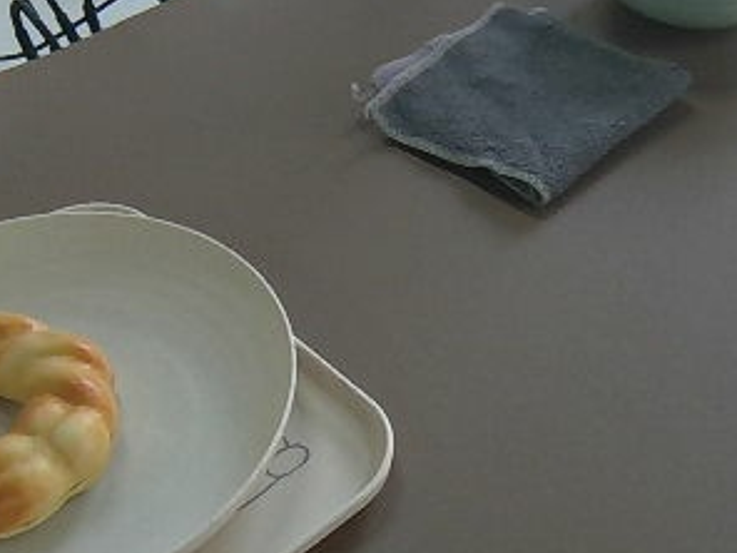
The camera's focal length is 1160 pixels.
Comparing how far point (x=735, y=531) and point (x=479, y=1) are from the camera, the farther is point (x=479, y=1).
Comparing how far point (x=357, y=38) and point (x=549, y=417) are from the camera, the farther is point (x=357, y=38).
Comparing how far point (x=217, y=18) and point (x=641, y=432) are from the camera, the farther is point (x=217, y=18).
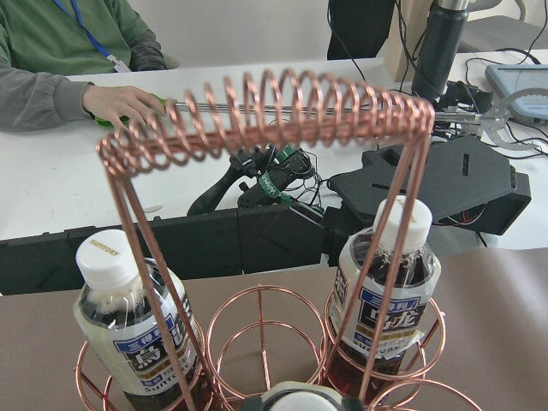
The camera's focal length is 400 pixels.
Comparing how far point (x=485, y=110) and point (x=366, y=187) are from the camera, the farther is point (x=485, y=110).
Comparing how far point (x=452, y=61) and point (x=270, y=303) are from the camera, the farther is point (x=452, y=61).
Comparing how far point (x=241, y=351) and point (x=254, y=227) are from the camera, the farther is point (x=254, y=227).
